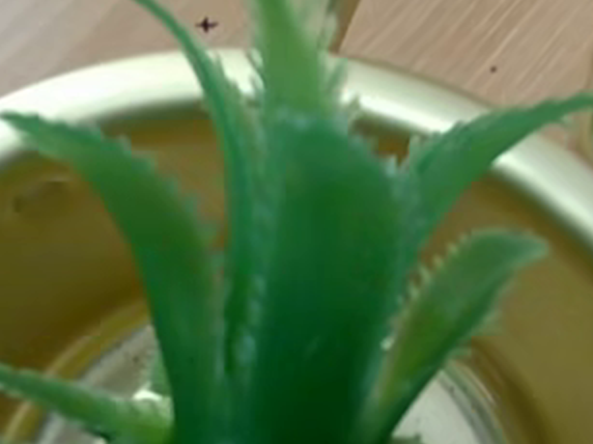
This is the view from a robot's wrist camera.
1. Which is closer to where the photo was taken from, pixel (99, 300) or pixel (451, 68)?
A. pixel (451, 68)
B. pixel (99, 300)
B
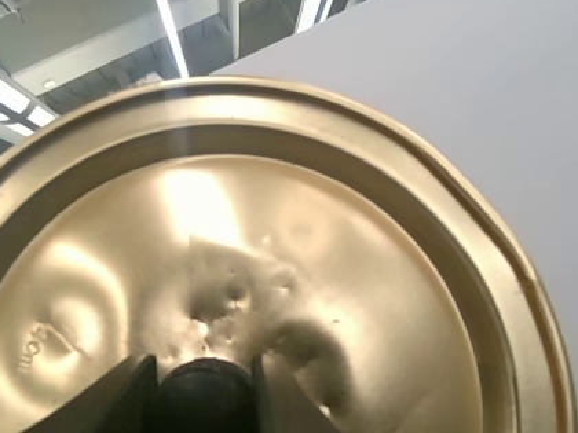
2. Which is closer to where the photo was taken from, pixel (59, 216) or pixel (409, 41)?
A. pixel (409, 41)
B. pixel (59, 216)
B
